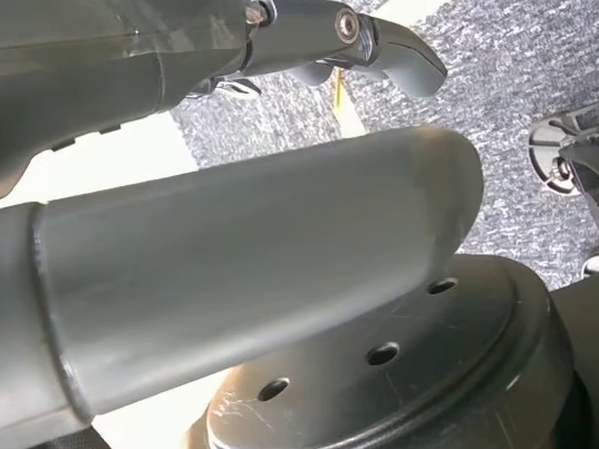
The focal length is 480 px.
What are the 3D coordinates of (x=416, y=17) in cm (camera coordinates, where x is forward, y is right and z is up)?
(61.3, 15.2, 27.0)

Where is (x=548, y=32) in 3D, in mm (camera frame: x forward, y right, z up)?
(520, 278, 214)

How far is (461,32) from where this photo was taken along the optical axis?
1.916 feet

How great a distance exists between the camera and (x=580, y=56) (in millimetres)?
509

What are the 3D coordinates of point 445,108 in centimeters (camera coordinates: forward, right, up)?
(63.8, 19.7, 15.6)

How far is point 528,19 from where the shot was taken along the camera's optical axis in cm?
52.8

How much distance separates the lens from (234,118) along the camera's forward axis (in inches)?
36.71

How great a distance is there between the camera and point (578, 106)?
53.2 centimetres

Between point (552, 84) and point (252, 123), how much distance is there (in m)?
0.527

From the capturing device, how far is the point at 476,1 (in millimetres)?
557

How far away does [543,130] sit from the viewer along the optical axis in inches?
21.97

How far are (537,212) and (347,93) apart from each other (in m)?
0.323

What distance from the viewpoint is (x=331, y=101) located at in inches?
29.90

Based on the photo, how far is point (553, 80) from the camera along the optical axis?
536mm
